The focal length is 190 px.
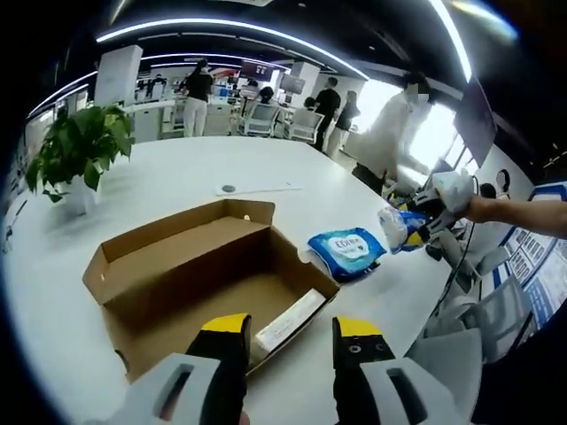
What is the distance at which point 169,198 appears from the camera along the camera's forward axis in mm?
415

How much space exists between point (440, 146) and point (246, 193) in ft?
14.37

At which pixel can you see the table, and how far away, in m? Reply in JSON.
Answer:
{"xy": [168, 181], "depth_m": 0.468}

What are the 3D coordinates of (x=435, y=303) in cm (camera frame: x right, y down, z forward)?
(41.5, 21.3, 39.1)

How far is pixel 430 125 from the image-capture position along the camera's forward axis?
2.79m

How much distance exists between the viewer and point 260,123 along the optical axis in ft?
7.61

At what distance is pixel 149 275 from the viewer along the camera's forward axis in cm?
18.0

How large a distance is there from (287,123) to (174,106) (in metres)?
1.79

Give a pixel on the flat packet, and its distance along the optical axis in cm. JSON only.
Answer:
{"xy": [346, 253], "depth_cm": 38.4}

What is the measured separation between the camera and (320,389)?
201 mm

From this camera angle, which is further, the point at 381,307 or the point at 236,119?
the point at 236,119

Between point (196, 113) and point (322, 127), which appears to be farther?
point (322, 127)

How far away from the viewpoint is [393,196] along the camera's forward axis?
2042mm

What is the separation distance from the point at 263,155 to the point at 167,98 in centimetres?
450.4

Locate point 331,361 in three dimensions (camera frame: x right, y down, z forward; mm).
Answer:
(64, 213, 241)

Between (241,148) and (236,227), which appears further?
(241,148)

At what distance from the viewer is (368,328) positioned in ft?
0.28

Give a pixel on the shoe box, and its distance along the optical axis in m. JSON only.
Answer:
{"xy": [204, 283], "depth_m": 0.264}

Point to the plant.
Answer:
[75,150]

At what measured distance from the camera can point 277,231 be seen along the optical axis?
30.1 centimetres

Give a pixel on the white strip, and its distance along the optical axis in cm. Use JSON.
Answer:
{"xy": [289, 320], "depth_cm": 21.9}

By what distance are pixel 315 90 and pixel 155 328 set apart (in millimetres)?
5821

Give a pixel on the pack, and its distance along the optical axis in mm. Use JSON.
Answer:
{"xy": [395, 227], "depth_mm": 320}
